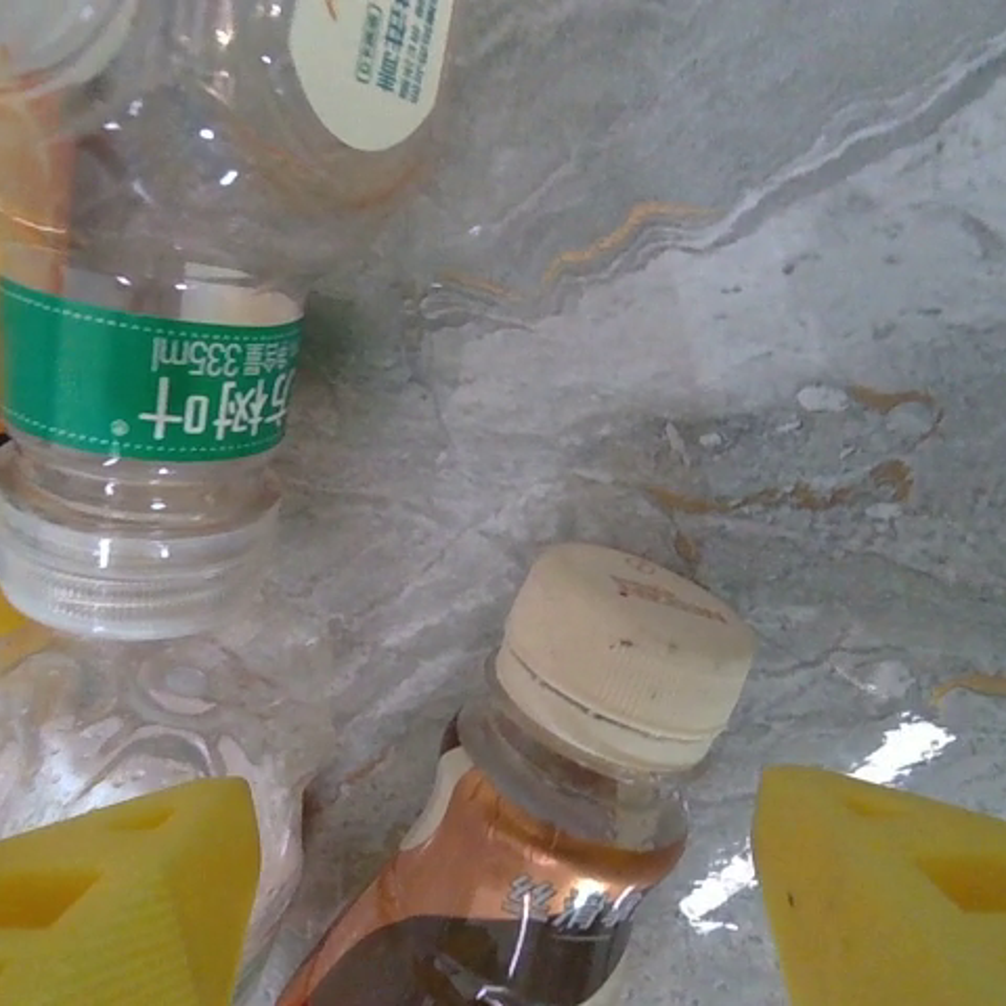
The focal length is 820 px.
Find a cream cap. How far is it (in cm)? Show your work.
Location: (623, 657)
Opposite edges: (512, 610), (727, 717)
Span in the image = √((727 - 512)² + (717 - 610)²) = 240 px
Actual span ≈ 3.1 cm
Depth = focal length · actual span / span in the image = 820 · 3.1 / 240 = 10.6 cm
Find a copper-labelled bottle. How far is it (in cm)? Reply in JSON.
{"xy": [495, 933], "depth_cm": 10.3}
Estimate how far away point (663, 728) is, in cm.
10.0
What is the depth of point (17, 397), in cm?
10.4
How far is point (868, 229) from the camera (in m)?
0.103
